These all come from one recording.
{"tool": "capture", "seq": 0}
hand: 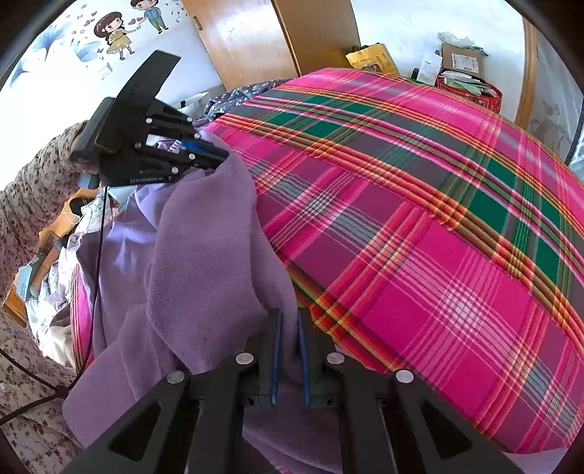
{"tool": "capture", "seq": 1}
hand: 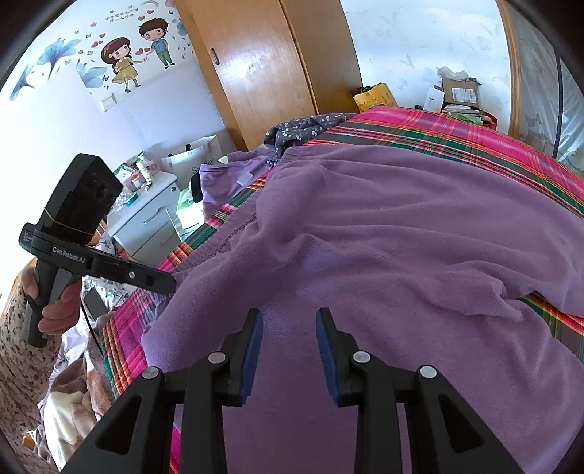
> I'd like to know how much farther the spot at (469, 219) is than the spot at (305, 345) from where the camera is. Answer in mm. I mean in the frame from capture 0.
about 49 millimetres
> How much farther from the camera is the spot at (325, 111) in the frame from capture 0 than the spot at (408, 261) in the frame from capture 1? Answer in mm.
116 millimetres
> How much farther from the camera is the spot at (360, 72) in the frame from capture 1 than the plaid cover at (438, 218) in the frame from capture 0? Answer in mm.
864 millimetres
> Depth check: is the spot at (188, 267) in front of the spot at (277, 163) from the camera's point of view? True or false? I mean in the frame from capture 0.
true
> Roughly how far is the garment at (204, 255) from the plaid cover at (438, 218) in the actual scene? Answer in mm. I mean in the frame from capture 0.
about 172 millimetres
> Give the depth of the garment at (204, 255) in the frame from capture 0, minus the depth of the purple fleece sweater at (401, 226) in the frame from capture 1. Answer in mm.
-31 millimetres
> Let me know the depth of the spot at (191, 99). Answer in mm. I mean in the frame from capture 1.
about 1112 millimetres
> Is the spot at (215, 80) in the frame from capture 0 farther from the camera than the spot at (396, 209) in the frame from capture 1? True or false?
true
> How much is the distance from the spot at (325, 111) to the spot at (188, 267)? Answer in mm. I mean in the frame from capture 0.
about 273 millimetres
